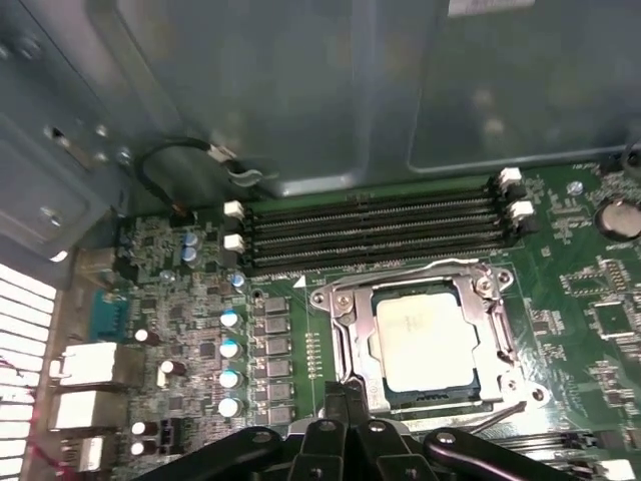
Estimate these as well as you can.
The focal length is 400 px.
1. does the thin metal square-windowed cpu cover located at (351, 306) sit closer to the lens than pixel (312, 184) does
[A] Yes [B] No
A
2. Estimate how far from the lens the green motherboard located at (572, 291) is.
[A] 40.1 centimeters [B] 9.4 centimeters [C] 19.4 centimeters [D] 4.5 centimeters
C
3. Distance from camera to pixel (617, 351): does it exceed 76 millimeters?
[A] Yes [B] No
A
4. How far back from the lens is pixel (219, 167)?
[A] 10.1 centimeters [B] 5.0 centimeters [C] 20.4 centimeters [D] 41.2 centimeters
C
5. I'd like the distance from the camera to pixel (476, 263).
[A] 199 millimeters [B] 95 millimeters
A
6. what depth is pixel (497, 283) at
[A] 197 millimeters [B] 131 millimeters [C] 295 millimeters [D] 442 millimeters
A
